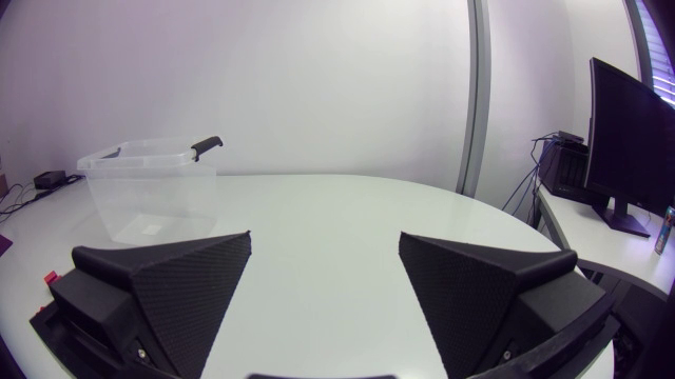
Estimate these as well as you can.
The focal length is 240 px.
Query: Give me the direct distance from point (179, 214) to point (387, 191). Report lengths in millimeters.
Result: 536 mm
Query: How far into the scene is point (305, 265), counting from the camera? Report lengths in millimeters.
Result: 355 mm
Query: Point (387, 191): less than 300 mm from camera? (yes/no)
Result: no
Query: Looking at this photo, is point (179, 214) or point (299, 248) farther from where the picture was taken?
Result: point (299, 248)
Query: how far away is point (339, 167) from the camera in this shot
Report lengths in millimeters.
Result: 833 mm
